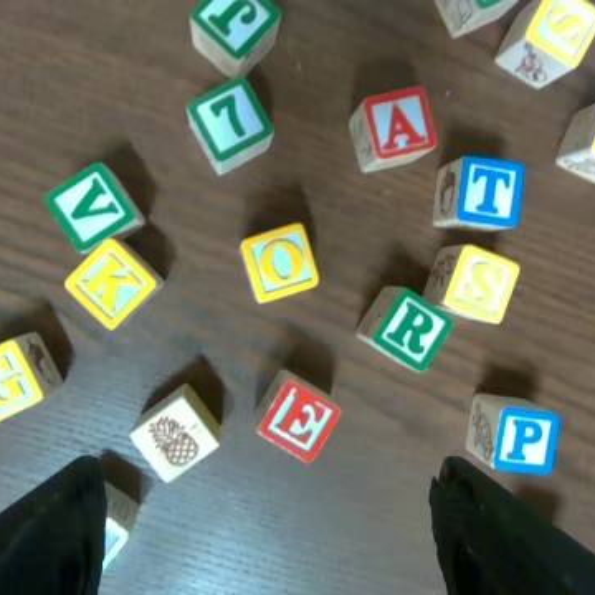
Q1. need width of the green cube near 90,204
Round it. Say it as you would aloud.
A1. Three centimetres

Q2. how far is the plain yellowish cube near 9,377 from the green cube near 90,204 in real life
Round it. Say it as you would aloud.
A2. Eight centimetres

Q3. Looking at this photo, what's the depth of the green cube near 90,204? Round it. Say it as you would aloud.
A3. Twenty-three centimetres

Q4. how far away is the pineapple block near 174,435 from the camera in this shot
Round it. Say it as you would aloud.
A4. Twenty-four centimetres

